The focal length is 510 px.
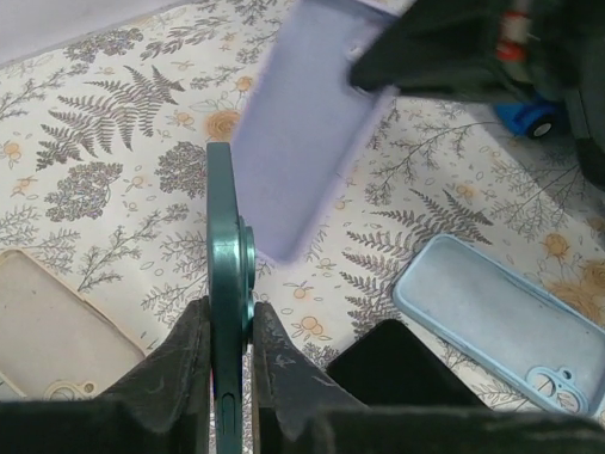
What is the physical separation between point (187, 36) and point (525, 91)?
1.255ft

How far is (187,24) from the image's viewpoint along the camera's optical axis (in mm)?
540

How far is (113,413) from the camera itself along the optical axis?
33 mm

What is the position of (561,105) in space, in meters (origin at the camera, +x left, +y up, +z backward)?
(-0.220, 0.103, -0.472)

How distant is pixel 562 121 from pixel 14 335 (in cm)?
48.4

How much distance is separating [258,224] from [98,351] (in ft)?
0.475

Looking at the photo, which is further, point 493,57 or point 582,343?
point 582,343

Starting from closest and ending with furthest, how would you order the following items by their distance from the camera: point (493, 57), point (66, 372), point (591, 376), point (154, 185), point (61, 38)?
point (493, 57), point (66, 372), point (591, 376), point (154, 185), point (61, 38)

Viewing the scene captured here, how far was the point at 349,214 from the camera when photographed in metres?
0.427

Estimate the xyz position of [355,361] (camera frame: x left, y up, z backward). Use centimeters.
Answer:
(-3.5, -9.2, -35.3)

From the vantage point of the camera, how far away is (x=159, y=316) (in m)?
0.361

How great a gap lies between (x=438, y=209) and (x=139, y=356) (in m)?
0.265

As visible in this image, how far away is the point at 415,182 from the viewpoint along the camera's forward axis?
453 mm

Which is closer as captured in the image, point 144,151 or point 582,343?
point 582,343

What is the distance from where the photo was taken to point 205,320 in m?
0.121

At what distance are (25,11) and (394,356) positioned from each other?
0.466 m

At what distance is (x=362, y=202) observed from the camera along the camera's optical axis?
43.5cm

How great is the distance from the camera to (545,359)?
37.5 cm

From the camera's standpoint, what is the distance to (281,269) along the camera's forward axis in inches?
15.49

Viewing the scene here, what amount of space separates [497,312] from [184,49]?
0.380 meters

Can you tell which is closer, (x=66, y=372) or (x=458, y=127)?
(x=66, y=372)

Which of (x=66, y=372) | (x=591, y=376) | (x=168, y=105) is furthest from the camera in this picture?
(x=168, y=105)

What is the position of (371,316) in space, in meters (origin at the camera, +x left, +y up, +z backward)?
(-0.049, -0.065, -0.380)
